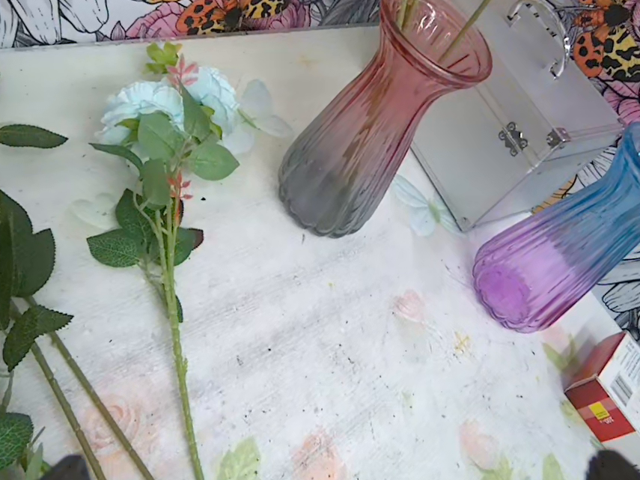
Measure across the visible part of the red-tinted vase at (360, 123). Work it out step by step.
Real span ≈ 22.6 cm
Endpoints: (287, 210), (456, 10)
Apparent span = sqrt((456 - 287)^2 + (210 - 10)^2) = 262 px
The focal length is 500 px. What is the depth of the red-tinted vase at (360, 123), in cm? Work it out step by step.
Depth = focal length * real span / apparent span = 500 * 22.6 / 262 = 43.1 cm
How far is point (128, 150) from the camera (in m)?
0.404
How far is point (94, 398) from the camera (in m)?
0.336
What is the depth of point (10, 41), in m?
0.479
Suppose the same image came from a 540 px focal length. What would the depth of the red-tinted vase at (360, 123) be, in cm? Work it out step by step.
Depth = focal length * real span / apparent span = 540 * 22.6 / 262 = 46.6 cm
